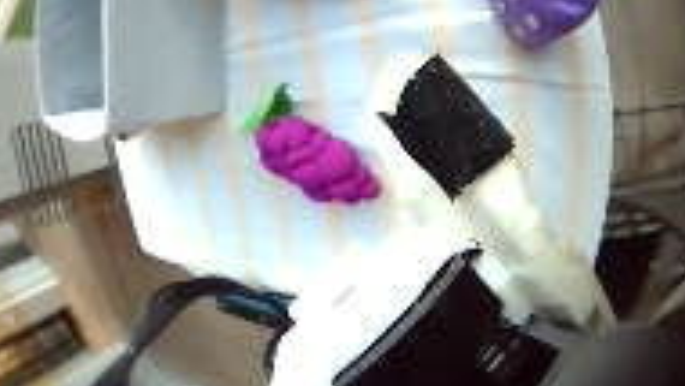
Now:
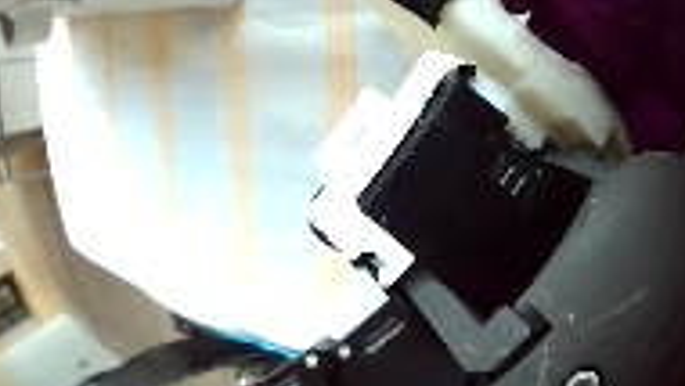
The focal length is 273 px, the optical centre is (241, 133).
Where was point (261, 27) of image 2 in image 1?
[234, 119]
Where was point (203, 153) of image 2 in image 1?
[218, 180]
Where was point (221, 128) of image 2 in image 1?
[224, 166]
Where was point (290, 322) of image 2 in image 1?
[273, 271]
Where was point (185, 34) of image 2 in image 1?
[202, 122]
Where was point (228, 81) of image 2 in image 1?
[224, 144]
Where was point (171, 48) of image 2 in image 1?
[196, 129]
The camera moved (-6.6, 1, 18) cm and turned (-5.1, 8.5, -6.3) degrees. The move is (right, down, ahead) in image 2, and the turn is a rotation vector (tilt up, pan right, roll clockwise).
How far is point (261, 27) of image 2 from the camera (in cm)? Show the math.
Same point in image 1: (234, 119)
Lens distortion: small
With the camera's turn undone = (234, 119) rotated by (5.1, -8.5, 6.3) degrees = (196, 91)
Shift in x = 196 - 261 = -65 px
Pixels from centre = 196 - 241 = -45 px
Depth = (focal length * move right - pixels from centre * move ahead) / shift = (273 * (-6.6) - (-45) * 18) / (-65) = (-1801.8 - (-810)) / (-65) = -991.8 / (-65) = 15.3 cm
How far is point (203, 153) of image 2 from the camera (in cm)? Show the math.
Same point in image 1: (218, 180)
Lens distortion: small
With the camera's turn undone = (218, 180) rotated by (5.1, -8.5, 6.3) degrees = (173, 151)
Shift in x = 173 - 203 = -30 px
Pixels from centre = 173 - 241 = -68 px
Depth = (focal length * move right - pixels from centre * move ahead) / shift = (273 * (-6.6) - (-68) * 18) / (-30) = (-1801.8 - (-1224)) / (-30) = -577.8 / (-30) = 19.3 cm
